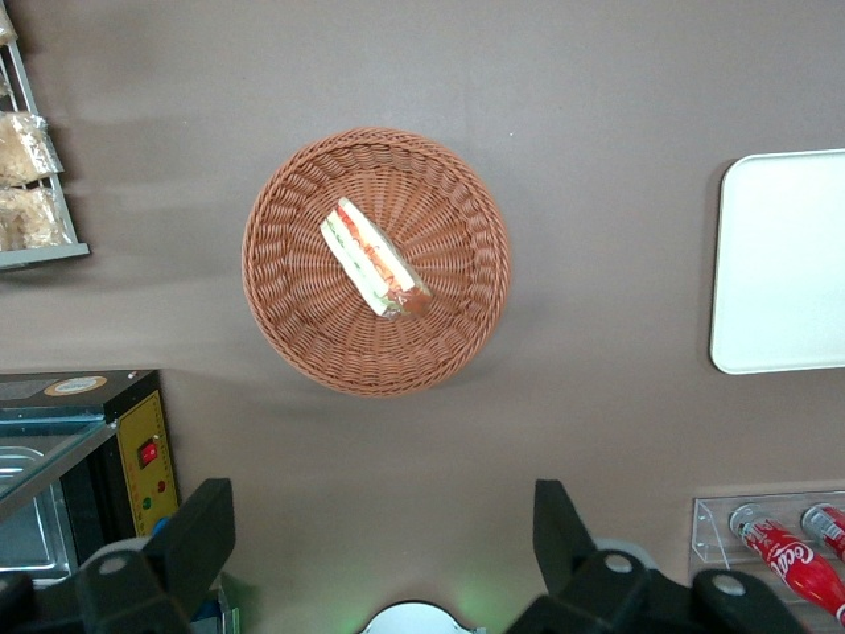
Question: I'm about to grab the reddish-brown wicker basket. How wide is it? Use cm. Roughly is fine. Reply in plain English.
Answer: The reddish-brown wicker basket has a width of 29 centimetres.

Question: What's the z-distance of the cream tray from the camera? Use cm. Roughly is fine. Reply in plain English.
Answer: The distance between the lens and the cream tray is 62 centimetres.

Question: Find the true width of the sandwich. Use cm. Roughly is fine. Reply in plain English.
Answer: In reality, the sandwich is 5 centimetres wide.

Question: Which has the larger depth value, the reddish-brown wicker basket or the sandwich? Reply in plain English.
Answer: Between the sandwich and the reddish-brown wicker basket, the one that lies farther from the camera is the reddish-brown wicker basket.

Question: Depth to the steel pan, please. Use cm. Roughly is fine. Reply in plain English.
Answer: The steel pan appears at a camera distance of 56 centimetres.

